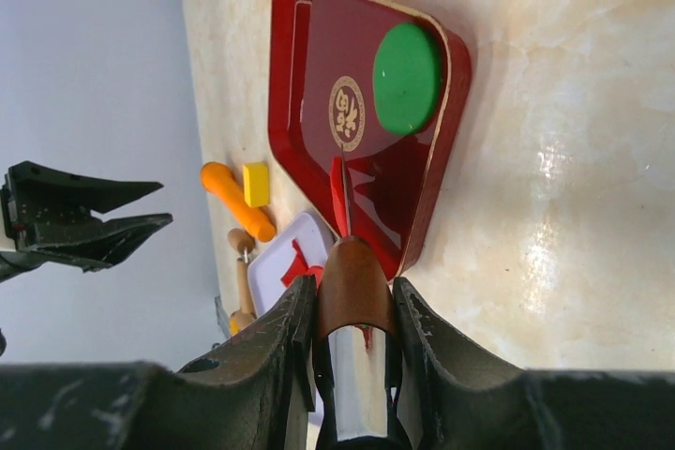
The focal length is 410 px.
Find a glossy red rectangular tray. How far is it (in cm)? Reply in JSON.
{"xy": [327, 32], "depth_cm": 32.1}
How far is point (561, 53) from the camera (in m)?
0.16
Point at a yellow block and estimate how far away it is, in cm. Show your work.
Pixel: (255, 169)
Edge pixels: (255, 162), (257, 206)
Size in pixels = sqrt((257 - 255)^2 + (206 - 162)^2) = 44 px
Real size: about 5.5 cm
Distance from the camera = focal length * real size / size in pixels = 410 * 5.5 / 44 = 51.2 cm
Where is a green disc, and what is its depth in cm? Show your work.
Pixel: (407, 67)
Edge pixels: (406, 23), (406, 134)
Size in pixels = 134 - 23 = 111 px
Real size: about 6.1 cm
Distance from the camera = focal length * real size / size in pixels = 410 * 6.1 / 111 = 22.5 cm
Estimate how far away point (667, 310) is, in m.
0.15
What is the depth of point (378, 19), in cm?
26.2
